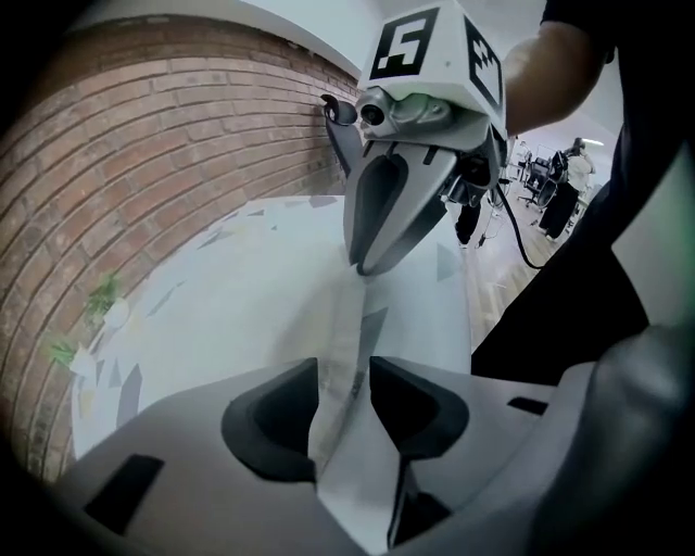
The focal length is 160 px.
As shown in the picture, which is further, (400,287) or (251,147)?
(251,147)

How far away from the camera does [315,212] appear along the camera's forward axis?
336 mm

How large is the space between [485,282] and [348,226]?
5.758 ft

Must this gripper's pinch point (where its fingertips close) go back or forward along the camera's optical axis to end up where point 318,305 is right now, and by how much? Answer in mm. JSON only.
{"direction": "forward", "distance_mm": 48}

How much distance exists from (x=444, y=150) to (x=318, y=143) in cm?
97.6

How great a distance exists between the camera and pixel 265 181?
0.544 metres

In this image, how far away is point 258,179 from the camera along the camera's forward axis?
514 millimetres

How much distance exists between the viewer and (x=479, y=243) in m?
1.519

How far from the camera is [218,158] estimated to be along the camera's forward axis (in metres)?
0.355

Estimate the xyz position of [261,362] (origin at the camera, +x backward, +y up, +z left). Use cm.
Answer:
(-12.1, -7.1, 7.0)

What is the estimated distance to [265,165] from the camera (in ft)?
1.703

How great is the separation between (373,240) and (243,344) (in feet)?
0.480

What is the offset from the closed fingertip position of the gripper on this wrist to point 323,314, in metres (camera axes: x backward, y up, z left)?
(-0.040, 0.020, 0.027)

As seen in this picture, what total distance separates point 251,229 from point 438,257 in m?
0.359

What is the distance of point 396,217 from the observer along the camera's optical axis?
97mm

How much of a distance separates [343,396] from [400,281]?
12.0 cm

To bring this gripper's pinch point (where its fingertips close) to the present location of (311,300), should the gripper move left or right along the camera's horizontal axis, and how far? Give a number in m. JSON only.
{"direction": "left", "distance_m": 0.041}

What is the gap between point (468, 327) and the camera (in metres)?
0.121

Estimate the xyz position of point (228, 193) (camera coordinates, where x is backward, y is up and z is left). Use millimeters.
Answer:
(-428, 275, 371)

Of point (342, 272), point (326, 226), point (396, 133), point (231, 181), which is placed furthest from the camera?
point (231, 181)

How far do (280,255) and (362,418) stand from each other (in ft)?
0.715

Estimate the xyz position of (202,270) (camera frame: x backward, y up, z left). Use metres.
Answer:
(-0.237, 0.014, 0.250)

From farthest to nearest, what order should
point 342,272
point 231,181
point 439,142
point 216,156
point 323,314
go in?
point 231,181
point 216,156
point 342,272
point 323,314
point 439,142

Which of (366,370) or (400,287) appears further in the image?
(400,287)

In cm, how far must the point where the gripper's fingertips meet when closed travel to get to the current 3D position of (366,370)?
1.6

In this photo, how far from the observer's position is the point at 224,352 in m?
0.129

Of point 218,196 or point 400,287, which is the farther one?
point 218,196
